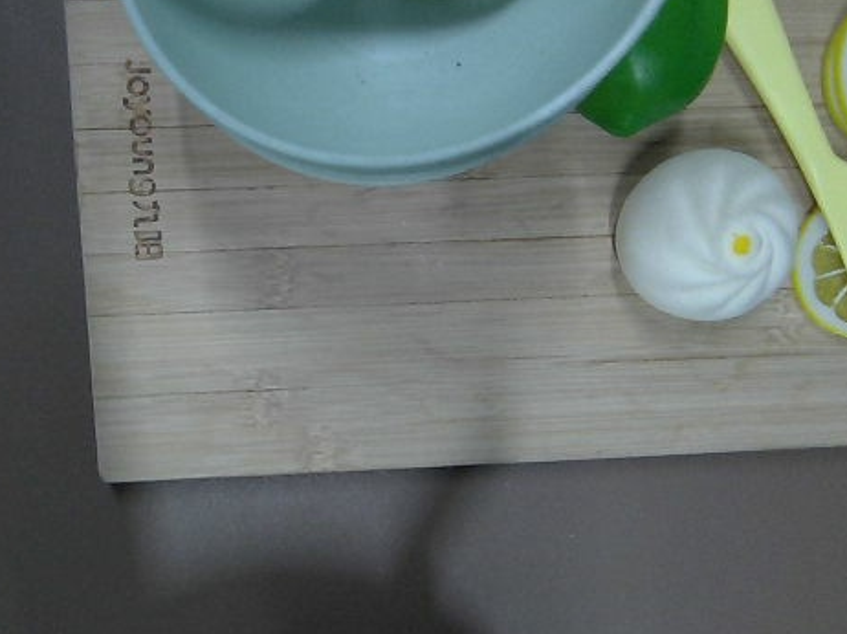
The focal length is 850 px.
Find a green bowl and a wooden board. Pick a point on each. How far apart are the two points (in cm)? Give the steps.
Green bowl: pixel (349, 79), depth ≈ 24.2 cm
Wooden board: pixel (312, 325), depth ≈ 31.2 cm
Difference in the image plane ≈ 7.5 cm
Depth difference = 31.2 − 24.2 = 7.0 cm
Distance = √(difference in the image plane² + depth difference²) = √(7.5² + 7.0²) = 10.3 cm
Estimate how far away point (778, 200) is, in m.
0.282
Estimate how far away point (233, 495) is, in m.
0.329
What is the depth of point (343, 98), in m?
0.237
